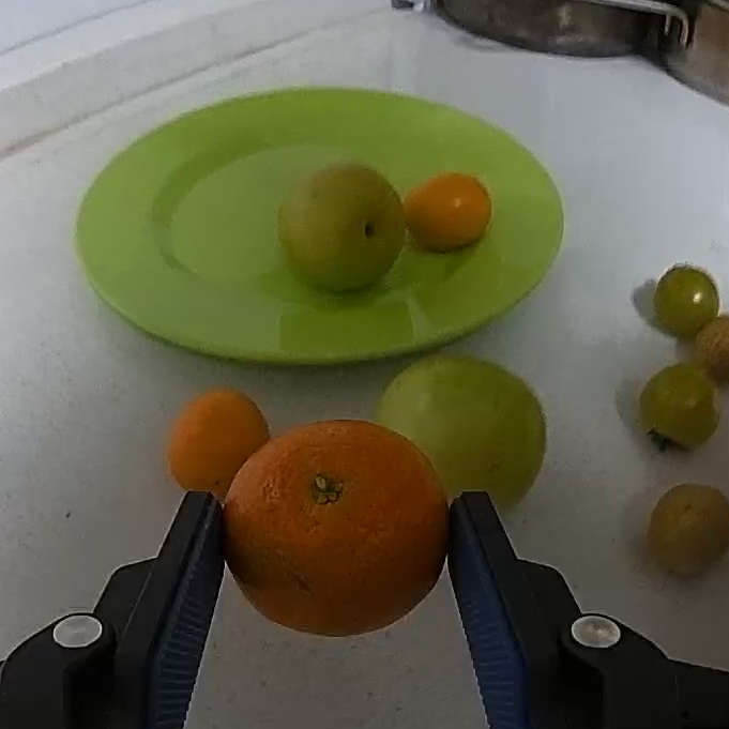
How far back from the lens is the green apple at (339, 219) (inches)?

9.2 in

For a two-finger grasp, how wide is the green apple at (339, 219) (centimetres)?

4.8 cm

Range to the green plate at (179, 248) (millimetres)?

286 mm

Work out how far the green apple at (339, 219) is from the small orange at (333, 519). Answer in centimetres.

14.9 cm

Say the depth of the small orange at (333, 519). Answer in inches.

4.1 in

